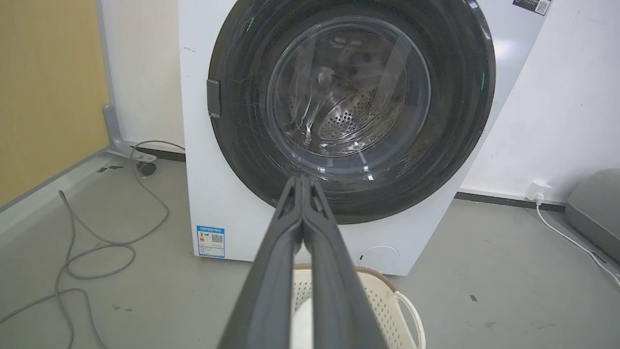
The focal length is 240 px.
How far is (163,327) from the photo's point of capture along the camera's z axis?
503 millimetres

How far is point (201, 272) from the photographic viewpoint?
632mm

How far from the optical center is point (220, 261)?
2.198 ft

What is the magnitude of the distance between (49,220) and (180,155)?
49.0 cm

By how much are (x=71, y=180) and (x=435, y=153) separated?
3.815ft

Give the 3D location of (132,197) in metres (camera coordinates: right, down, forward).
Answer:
(-0.631, 0.100, 0.842)

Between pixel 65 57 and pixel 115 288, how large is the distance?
721 mm

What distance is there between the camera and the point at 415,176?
19.49 inches

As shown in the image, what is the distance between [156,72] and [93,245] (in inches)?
25.34

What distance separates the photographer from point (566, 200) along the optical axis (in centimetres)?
120.5

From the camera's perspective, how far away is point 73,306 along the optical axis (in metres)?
0.500

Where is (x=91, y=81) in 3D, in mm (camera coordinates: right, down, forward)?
(-770, -317, 810)

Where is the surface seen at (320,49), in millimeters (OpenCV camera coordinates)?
(24, -215, 419)

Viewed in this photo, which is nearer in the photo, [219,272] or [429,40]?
[429,40]

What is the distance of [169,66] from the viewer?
89.2 cm

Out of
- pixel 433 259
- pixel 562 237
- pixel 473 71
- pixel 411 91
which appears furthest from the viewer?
pixel 562 237

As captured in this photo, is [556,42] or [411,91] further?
[556,42]

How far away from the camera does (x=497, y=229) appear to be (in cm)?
101.7

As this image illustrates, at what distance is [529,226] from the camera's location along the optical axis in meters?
1.069

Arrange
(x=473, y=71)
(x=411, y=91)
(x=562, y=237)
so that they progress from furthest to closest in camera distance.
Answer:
(x=562, y=237), (x=411, y=91), (x=473, y=71)

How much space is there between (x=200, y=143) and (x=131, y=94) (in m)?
0.730

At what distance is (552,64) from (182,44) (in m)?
1.308

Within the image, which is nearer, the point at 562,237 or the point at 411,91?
the point at 411,91
